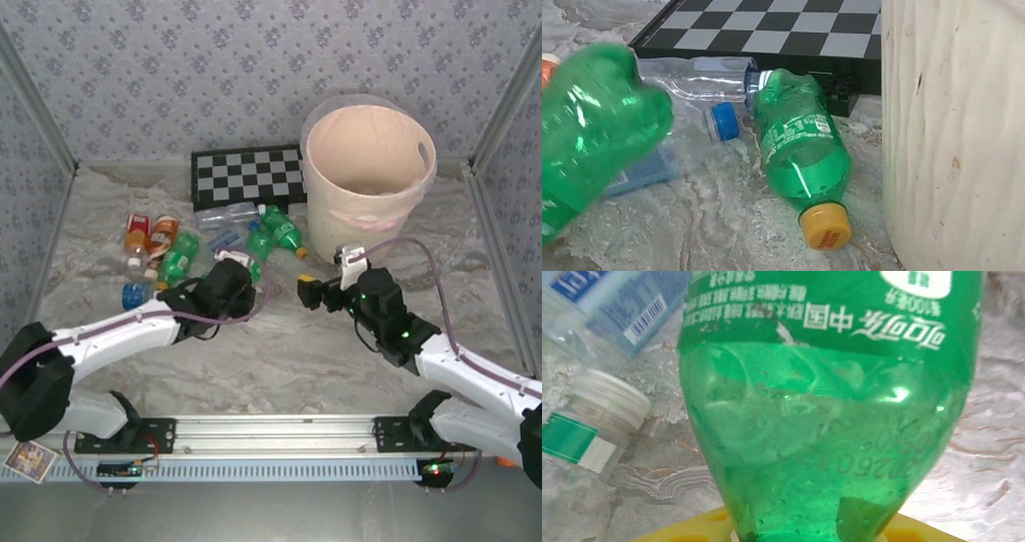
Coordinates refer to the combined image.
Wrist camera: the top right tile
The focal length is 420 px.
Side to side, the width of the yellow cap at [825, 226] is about 29 mm.
